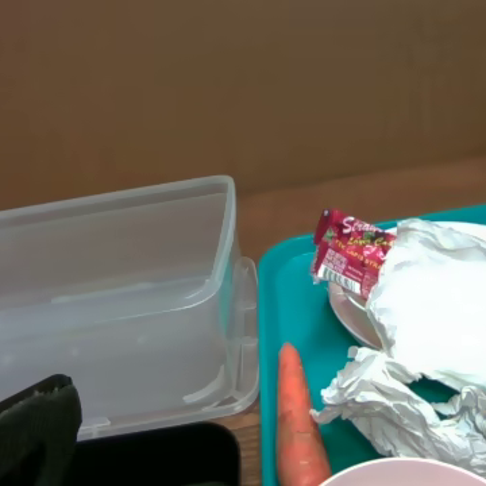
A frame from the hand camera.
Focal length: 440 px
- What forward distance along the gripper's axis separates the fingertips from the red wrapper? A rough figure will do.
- Around 9 inches.
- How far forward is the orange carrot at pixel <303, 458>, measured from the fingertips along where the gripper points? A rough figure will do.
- Around 3 inches.
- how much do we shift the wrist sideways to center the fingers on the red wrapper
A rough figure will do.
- Right: 2 inches.
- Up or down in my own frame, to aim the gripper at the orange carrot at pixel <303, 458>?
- Down.
